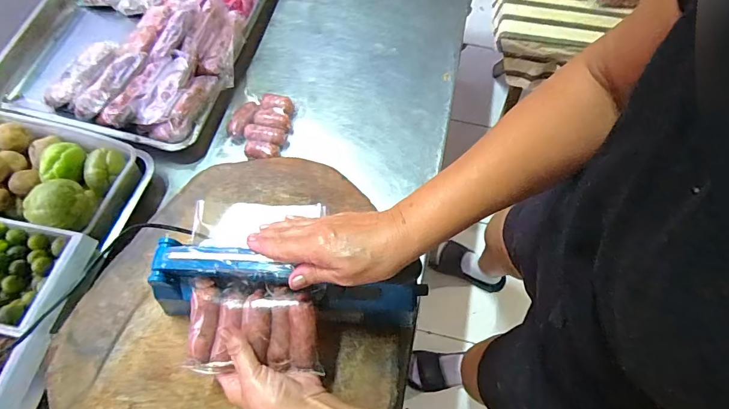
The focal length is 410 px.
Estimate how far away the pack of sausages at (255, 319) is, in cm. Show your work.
Edges: (189, 326), (316, 326)
True size ≈ 13.0 cm
Size in the image = 316 - 189 = 127 px
Depth = focal length · true size / size in the image = 410 · 13.0 / 127 = 42.0 cm
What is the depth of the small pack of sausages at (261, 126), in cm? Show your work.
Edges: (227, 128), (292, 127)
True size ≈ 11.4 cm
Size in the image = √((292 - 227)² + (128 - 127)²) = 65 px
Depth = focal length · true size / size in the image = 410 · 11.4 / 65 = 71.9 cm
